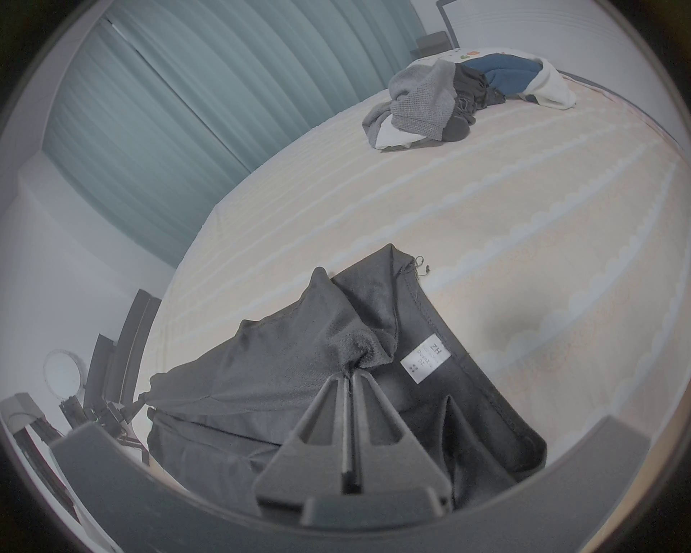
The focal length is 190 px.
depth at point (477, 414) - 82 millimetres
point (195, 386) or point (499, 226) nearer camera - Point (499, 226)
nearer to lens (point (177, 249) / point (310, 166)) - Point (310, 166)
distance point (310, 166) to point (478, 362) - 526 millimetres
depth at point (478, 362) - 102 millimetres
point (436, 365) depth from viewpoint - 111 millimetres
